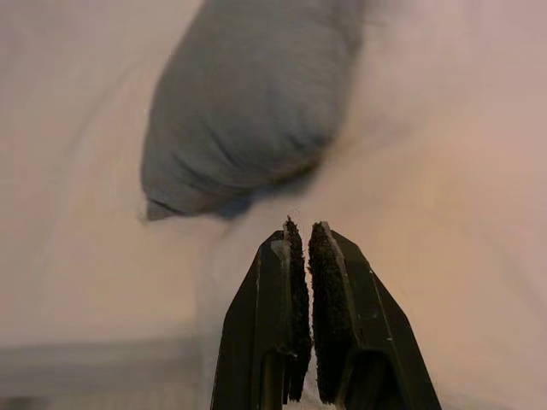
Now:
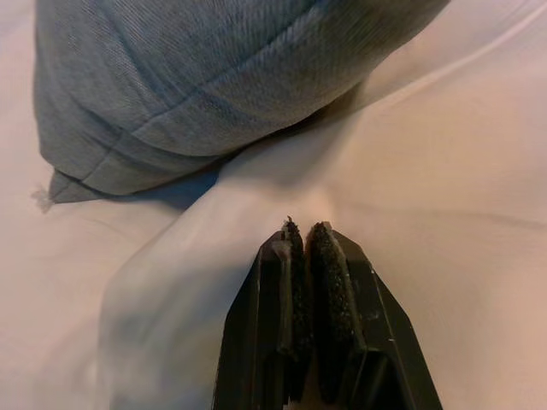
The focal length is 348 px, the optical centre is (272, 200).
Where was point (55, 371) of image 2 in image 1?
[169, 315]
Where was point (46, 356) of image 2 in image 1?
[161, 309]
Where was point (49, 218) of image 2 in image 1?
[146, 231]
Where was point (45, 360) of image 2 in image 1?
[161, 311]
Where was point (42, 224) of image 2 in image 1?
[143, 235]
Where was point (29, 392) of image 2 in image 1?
[156, 328]
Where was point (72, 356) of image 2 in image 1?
[176, 307]
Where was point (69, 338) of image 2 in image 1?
[173, 298]
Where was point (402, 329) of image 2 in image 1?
on the gripper
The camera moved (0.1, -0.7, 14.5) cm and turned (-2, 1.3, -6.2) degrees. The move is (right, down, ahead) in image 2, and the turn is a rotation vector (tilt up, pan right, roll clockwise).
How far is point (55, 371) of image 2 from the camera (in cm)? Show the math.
Match in image 1: (169, 315)
Lens distortion: small
Corrected for the turn = (169, 315) rotated by (2, -1.3, 6.2) degrees = (150, 290)
Disparity in x = 150 - 55 = 95 px
Pixels from centre = 150 - 272 = -122 px
Depth = (focal length * move right - pixels from centre * move ahead) / disparity = (348 * 0.1 - (-122) * 14.5) / 95 = (34.8 - (-1769)) / 95 = 1803.8 / 95 = 19.0 cm
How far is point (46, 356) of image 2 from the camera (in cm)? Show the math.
Match in image 1: (161, 309)
Lens distortion: small
Corrected for the turn = (161, 309) rotated by (2, -1.3, 6.2) degrees = (143, 284)
Disparity in x = 143 - 46 = 97 px
Pixels from centre = 143 - 272 = -129 px
Depth = (focal length * move right - pixels from centre * move ahead) / disparity = (348 * 0.1 - (-129) * 14.5) / 97 = (34.8 - (-1870.5)) / 97 = 1905.3 / 97 = 19.6 cm
